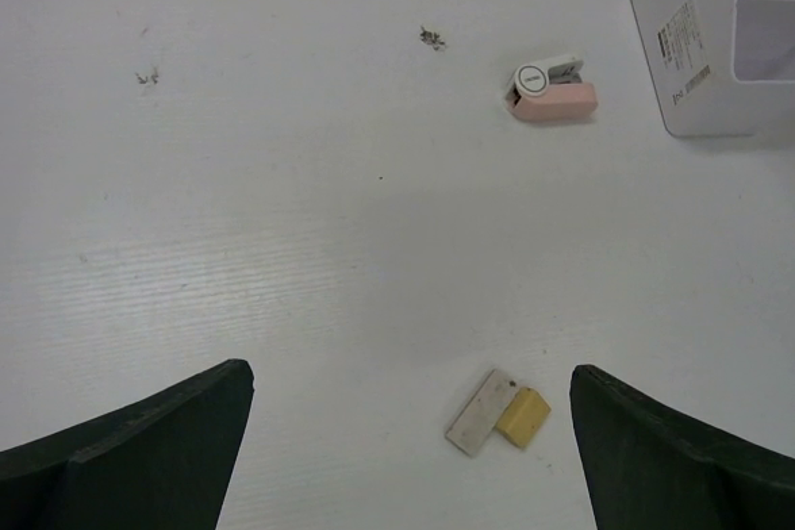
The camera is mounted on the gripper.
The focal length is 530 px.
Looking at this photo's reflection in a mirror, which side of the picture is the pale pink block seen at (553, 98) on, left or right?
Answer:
left
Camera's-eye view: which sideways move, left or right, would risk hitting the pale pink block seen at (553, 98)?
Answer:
right
